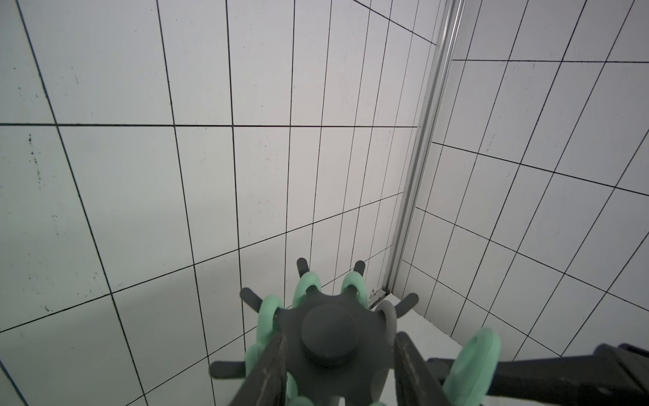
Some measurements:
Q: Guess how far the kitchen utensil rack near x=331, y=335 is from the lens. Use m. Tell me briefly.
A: The kitchen utensil rack near x=331, y=335 has a depth from the camera of 0.096 metres.
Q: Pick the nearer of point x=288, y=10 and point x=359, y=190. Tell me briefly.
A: Between point x=288, y=10 and point x=359, y=190, the lens is nearest to point x=288, y=10.
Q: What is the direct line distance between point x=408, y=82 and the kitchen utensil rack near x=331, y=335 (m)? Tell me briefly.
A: The distance separating point x=408, y=82 and the kitchen utensil rack near x=331, y=335 is roughly 0.490 metres.
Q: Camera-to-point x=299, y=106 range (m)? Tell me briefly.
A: The z-distance from the camera to point x=299, y=106 is 0.335 metres.
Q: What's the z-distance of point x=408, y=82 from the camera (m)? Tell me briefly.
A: Point x=408, y=82 has a depth from the camera of 0.468 metres.
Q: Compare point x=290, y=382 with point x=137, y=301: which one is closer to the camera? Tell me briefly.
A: Between point x=290, y=382 and point x=137, y=301, the one that comes first in depth is point x=290, y=382.
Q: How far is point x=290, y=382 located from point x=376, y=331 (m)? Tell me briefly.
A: The distance from point x=290, y=382 to point x=376, y=331 is 0.040 metres.
